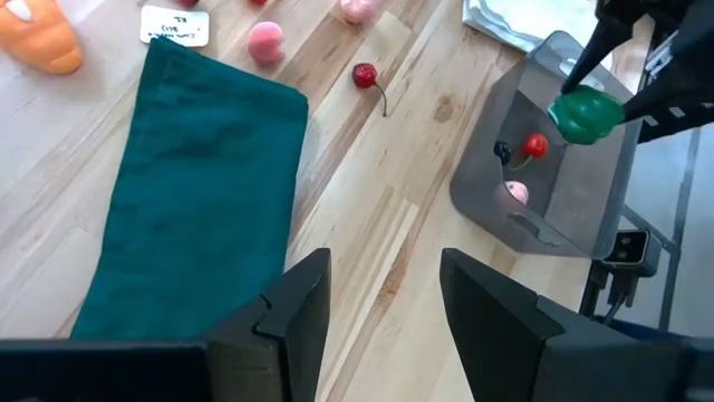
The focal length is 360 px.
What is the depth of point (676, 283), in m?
2.044
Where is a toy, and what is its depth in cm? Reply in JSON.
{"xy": [266, 39], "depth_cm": 29.4}
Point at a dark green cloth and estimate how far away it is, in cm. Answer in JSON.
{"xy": [196, 232], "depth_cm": 26.0}
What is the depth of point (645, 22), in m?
0.582
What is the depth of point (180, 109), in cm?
27.0
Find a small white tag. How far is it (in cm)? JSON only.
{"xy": [182, 26], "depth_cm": 29.4}
